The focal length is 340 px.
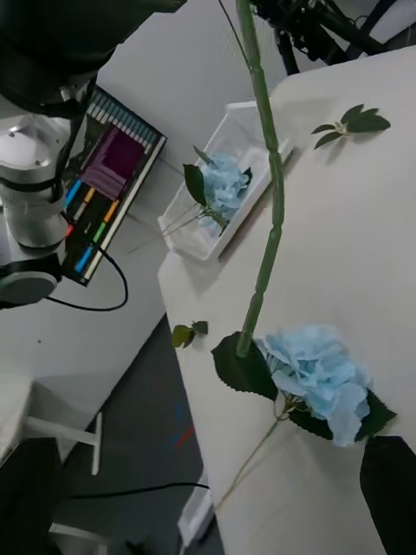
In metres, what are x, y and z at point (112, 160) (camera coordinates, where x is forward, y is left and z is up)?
(2.140, 0.575, 0.743)

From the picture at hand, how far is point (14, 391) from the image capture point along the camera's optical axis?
9.661 feet

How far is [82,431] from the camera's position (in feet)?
9.99

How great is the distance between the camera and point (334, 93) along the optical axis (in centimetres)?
70.7

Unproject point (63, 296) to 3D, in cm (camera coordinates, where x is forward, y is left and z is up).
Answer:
(270.0, 111.1, -13.9)

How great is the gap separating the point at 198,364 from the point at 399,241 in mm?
423

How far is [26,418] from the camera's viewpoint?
2.80 meters

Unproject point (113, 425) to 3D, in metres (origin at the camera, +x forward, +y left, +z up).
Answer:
(2.956, 0.789, -1.280)

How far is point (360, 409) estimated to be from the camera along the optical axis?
1.119ft

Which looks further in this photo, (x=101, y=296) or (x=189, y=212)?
(x=101, y=296)

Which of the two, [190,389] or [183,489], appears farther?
[183,489]

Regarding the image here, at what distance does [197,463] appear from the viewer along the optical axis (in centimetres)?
182.2

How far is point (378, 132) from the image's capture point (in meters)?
0.53

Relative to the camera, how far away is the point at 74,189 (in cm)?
206.7

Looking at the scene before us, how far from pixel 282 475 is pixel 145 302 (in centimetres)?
259.1

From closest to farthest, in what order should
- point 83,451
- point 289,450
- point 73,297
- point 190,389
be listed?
point 289,450 < point 190,389 < point 73,297 < point 83,451

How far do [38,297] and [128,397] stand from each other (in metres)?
2.69

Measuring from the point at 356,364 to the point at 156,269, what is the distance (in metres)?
2.50

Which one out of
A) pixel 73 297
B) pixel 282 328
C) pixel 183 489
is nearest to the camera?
pixel 282 328

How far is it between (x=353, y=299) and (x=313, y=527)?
25.5 cm

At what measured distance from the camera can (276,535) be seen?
37.2cm

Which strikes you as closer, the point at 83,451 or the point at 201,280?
the point at 201,280

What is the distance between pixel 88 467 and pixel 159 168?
8.526 ft
